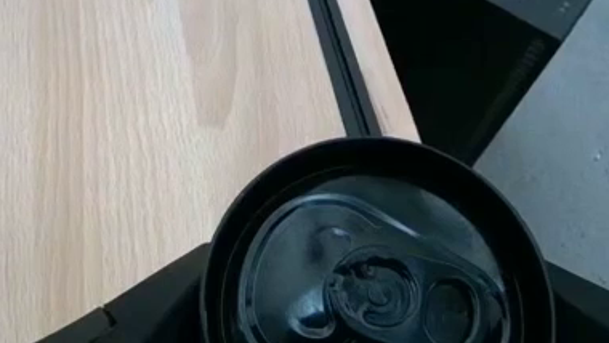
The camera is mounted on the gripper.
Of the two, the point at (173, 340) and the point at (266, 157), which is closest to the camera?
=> the point at (173, 340)
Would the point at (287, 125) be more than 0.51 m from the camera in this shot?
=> no
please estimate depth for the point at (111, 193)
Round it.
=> 0.25 m
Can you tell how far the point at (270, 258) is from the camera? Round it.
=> 0.08 m
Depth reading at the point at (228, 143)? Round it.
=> 0.26 m
